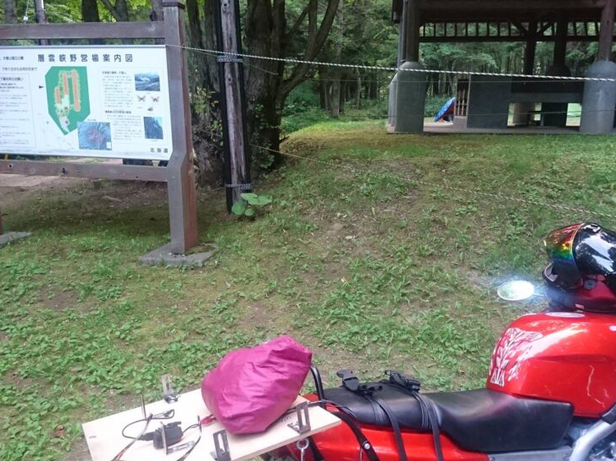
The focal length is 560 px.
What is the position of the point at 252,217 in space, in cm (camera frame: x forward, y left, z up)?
(622, 61, 14)

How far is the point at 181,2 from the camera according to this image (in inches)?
205

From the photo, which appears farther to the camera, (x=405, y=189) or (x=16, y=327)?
(x=405, y=189)

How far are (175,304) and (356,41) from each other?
771 inches

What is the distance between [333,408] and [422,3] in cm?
1061

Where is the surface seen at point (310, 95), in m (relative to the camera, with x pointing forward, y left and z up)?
(25.00, -0.12, 6.10)

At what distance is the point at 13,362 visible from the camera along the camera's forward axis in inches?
146

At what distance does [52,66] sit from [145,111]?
1182mm

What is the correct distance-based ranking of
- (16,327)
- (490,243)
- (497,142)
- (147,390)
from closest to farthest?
(147,390)
(16,327)
(490,243)
(497,142)

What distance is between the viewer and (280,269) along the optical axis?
5074 millimetres

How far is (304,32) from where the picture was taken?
63.0ft

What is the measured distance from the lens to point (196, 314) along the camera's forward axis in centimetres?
442

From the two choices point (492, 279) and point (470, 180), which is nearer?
point (492, 279)

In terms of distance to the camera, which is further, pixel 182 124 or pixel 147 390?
pixel 182 124

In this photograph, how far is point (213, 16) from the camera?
7.40m

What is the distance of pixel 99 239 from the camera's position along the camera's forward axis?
241 inches

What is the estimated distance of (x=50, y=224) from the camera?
6.89 metres

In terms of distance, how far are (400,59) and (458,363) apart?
993cm

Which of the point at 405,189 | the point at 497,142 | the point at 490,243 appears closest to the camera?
the point at 490,243

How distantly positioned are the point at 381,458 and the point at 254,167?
5968 mm

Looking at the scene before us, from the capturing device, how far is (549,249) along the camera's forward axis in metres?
2.09

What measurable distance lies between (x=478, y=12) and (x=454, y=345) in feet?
36.9

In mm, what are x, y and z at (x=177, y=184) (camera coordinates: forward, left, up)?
(5408, 1263, 444)
